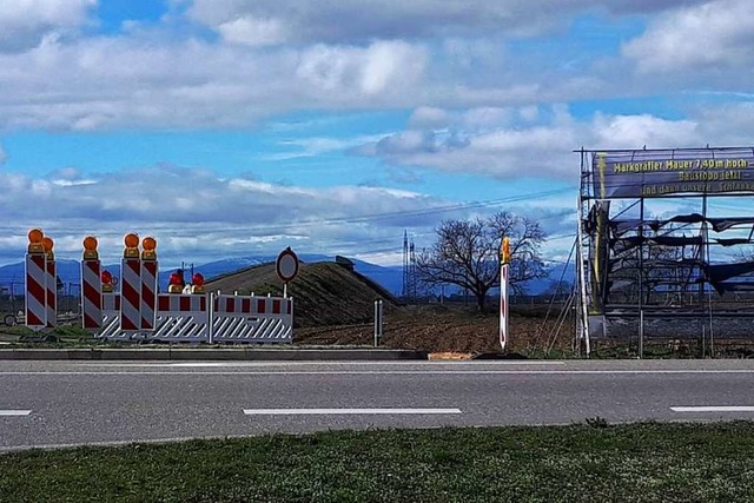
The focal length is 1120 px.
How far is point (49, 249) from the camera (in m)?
17.562
